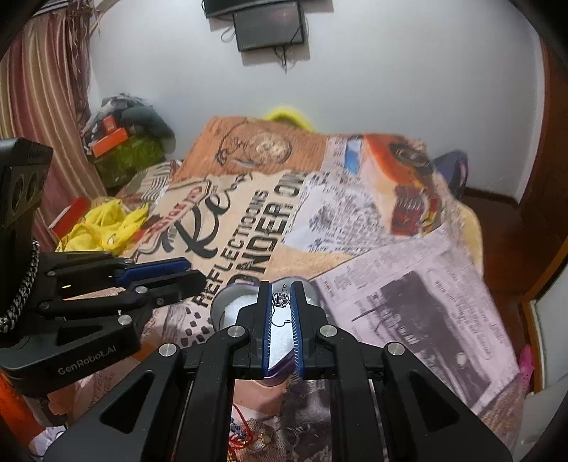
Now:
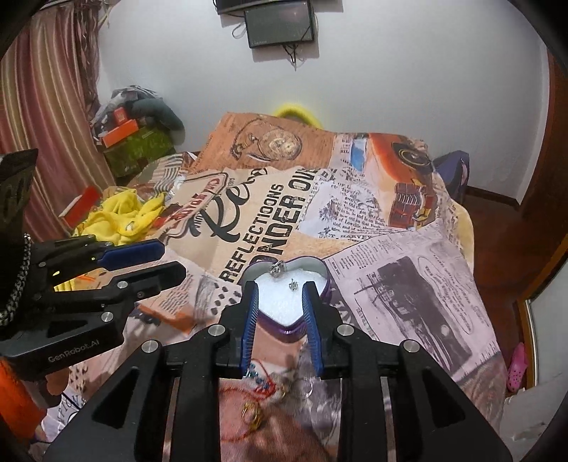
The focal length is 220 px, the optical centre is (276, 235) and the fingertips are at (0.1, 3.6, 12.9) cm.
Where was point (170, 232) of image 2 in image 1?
[142, 248]
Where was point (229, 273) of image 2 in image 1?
[203, 295]
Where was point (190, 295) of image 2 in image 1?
[157, 322]
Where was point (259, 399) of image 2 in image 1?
[235, 448]
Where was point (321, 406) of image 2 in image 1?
[309, 458]
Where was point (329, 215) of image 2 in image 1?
[320, 225]
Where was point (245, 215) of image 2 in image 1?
[224, 227]
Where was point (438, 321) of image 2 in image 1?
[453, 349]
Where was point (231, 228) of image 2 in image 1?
[208, 242]
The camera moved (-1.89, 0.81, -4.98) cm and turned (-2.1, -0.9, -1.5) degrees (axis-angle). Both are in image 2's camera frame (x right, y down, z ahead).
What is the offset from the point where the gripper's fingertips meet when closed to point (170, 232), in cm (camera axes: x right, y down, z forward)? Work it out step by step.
Match in image 1: (142, 248)
Lens distortion: too large to triangulate
Estimated depth ≈ 32.9 cm
Right of the camera ≈ -17.4 cm
Down from the camera ≈ -0.4 cm
Offset = (right, down, depth) - fingertips = (-17.4, -0.4, 32.9) - (0.1, 3.6, 12.9) = (-17.5, -4.0, 20.0) cm
Would closing now pinch that exact spot? no
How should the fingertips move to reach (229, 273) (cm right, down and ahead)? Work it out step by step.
Match in image 1: (203, 295)
Lens distortion: too large to triangulate
Estimated depth ≈ 29.6 cm
Right of the camera ≈ -6.5 cm
Down from the camera ≈ 5.2 cm
Offset = (right, down, depth) - fingertips = (-6.5, 5.2, 29.6) - (0.1, 3.6, 12.9) = (-6.6, 1.6, 16.7) cm
Would closing now pinch that exact spot? no
